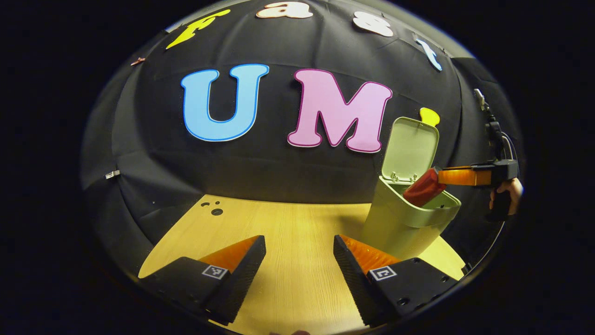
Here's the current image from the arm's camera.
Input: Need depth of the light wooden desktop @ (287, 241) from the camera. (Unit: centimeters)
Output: Approximately 43.4 cm.
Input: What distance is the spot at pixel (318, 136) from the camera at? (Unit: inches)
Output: Approximately 19.0 in.
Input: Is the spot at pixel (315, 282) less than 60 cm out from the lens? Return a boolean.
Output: True
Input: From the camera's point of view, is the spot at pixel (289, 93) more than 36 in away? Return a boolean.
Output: False
